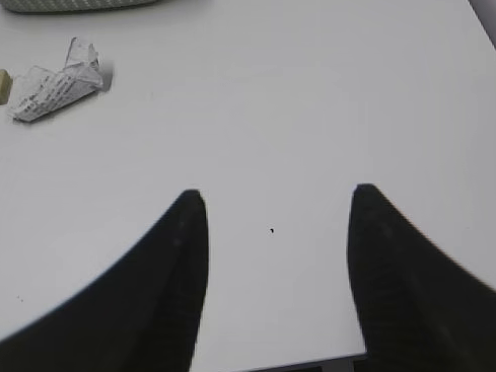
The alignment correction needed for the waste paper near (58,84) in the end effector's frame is 17.7 centimeters to the left and 6.9 centimeters down.
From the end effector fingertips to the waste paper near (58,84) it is 35.0 centimeters.
